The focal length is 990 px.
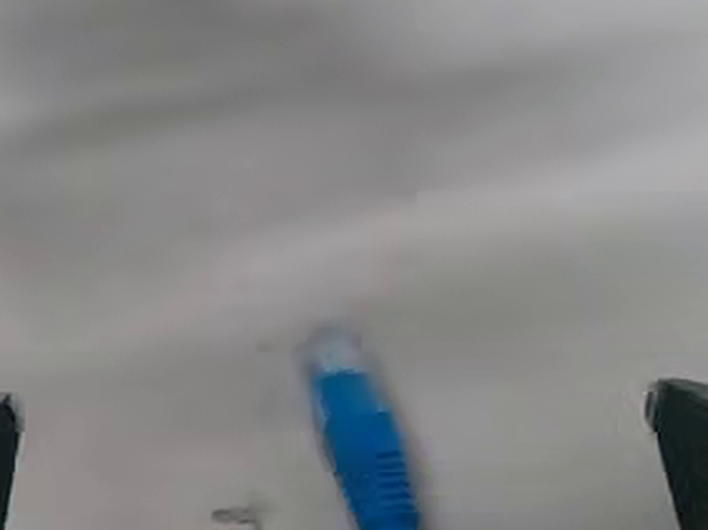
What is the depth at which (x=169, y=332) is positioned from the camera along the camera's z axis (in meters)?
0.155

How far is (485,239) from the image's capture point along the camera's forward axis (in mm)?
175

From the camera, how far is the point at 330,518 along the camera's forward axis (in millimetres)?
134

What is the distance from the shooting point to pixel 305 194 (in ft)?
0.594

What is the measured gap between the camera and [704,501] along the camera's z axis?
0.093m

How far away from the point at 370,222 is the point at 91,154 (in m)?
0.055

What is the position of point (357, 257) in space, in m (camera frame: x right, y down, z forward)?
(0.000, -0.001, 0.170)

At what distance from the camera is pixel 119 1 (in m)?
0.222

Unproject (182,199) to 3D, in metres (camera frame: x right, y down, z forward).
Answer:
(-0.031, -0.012, 0.177)

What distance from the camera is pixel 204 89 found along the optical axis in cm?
20.1

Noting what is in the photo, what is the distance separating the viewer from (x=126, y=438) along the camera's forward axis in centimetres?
14.0

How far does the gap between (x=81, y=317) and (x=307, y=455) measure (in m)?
0.044

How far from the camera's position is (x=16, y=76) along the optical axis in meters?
0.200

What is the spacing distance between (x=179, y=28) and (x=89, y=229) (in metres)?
0.065

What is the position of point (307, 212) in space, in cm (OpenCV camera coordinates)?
(-0.9, -0.9, 17.8)
